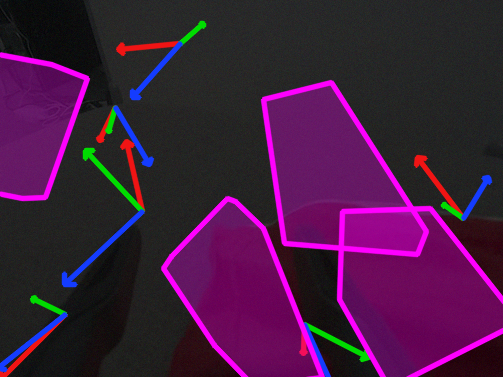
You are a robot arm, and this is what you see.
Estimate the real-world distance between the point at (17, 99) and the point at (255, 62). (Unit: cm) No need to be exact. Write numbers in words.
One hundred fifty-one centimetres

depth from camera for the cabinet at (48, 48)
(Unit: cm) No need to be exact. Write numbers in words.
One hundred seventy-four centimetres

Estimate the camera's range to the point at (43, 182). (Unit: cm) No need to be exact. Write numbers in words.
Thirty-five centimetres

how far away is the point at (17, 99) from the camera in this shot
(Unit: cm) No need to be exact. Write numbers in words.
One hundred seventy-six centimetres

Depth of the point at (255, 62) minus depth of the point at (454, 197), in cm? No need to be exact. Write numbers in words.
Fifty-two centimetres

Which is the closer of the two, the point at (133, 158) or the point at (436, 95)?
The point at (133, 158)

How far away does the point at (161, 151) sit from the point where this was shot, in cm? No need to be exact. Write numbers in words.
Thirty-nine centimetres

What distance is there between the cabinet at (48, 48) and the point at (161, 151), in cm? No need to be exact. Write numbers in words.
One hundred seventy-four centimetres

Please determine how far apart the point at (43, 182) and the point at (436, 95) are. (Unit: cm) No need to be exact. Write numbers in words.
Sixty centimetres

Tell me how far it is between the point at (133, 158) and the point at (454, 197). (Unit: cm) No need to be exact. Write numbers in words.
Twenty-eight centimetres

